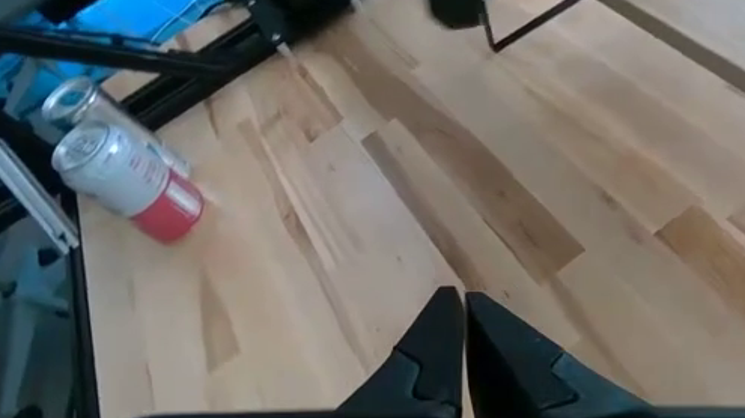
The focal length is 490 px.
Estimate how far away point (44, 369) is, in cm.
161.5
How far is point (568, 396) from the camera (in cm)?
6.2
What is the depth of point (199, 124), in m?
0.582
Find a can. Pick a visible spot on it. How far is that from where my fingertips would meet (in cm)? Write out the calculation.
Where the fingertips would meet: at (473, 306), depth ≈ 10.9 cm
Can: at (110, 169), depth ≈ 40.4 cm
Forward = object depth - fingertip depth = 40.4 - 10.9 = 29.5 cm
Right of the fingertips ≈ -27.4 cm
Down from the fingertips ≈ -6.4 cm
Distance = sqrt(forward^2 + right^2 + down^2) = sqrt(29.5^2 + (-27.4)^2 + (-6.4)^2) = 40.8 cm
